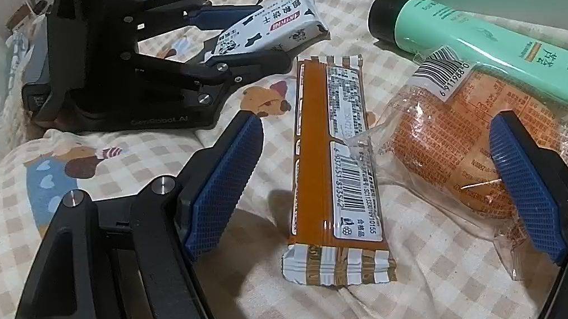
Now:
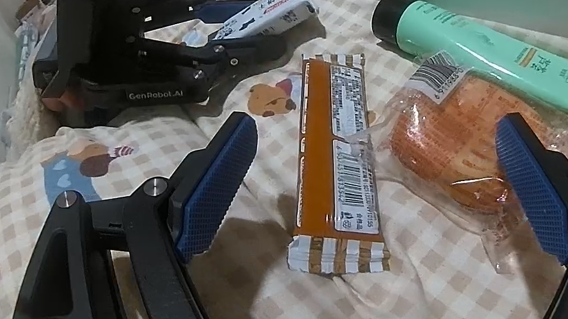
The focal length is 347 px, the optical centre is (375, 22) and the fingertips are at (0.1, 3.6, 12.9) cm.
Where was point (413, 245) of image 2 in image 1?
[421, 251]
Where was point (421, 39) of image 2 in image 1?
[421, 36]
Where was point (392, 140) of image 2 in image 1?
[395, 142]
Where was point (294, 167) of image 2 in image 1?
[289, 170]
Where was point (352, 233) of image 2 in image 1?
[353, 241]
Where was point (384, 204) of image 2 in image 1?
[387, 208]
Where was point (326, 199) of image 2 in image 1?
[323, 204]
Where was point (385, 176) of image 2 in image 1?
[387, 180]
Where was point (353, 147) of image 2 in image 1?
[352, 150]
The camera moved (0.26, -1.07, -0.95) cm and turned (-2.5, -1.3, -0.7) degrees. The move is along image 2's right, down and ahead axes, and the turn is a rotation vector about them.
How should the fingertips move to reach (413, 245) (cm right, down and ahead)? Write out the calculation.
Match in image 1: (421, 251)
Lens distortion: too large to triangulate
Depth ≈ 11.3 cm
Right of the camera ≈ 1.5 cm
Down from the camera ≈ 8.6 cm
Offset = (right, down, depth) - fingertips = (1.5, 8.6, 11.3) - (0.1, 3.6, 12.9) = (1.4, 5.0, -1.6) cm
Would the fingertips close on that exact spot? no
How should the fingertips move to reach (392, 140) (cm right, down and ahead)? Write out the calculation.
Match in image 1: (395, 142)
Lens distortion: too large to triangulate
Depth ≈ 14.5 cm
Right of the camera ≈ 0.7 cm
Down from the camera ≈ 5.2 cm
Offset = (right, down, depth) - fingertips = (0.7, 5.2, 14.5) - (0.1, 3.6, 12.9) = (0.6, 1.6, 1.6) cm
Would the fingertips close on that exact spot? no
